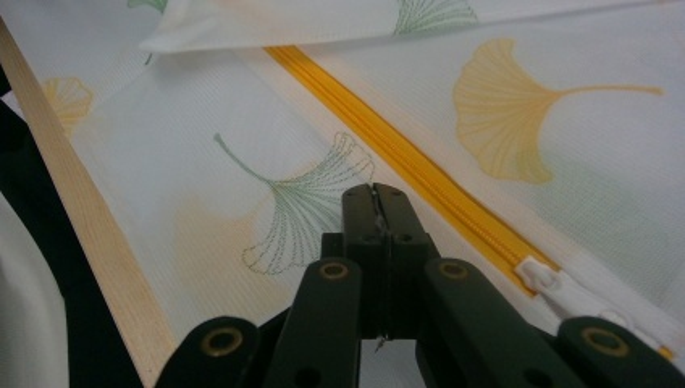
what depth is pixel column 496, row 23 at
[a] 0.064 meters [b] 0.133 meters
b
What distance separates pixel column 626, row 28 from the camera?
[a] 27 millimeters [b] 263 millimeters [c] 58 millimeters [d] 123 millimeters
d
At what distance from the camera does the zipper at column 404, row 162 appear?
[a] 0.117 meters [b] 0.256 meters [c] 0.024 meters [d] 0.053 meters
a
